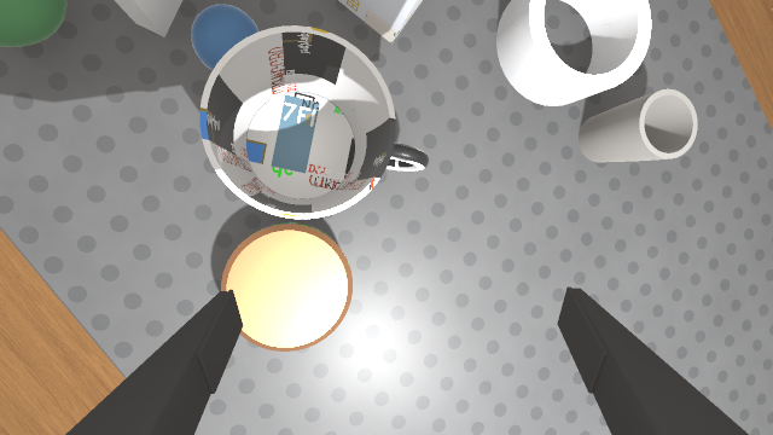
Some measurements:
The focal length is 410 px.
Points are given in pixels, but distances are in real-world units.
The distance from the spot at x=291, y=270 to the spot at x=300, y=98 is 12.2 cm.
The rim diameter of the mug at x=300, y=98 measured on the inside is 9.3 cm.
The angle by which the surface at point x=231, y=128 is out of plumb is 6 deg.
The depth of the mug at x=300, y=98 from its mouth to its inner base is 8.5 cm.
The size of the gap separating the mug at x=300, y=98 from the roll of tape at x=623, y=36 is 11.1 cm.
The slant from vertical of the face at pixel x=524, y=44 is 0 deg.
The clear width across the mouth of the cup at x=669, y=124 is 4.0 cm.
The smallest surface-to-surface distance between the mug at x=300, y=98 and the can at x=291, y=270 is 1.0 cm.
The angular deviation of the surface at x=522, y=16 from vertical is 0 deg.
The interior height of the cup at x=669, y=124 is 6.3 cm.
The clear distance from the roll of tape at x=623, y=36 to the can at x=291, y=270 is 18.9 cm.
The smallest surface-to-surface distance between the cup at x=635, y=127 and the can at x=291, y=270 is 21.4 cm.
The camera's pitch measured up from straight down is 12 deg.
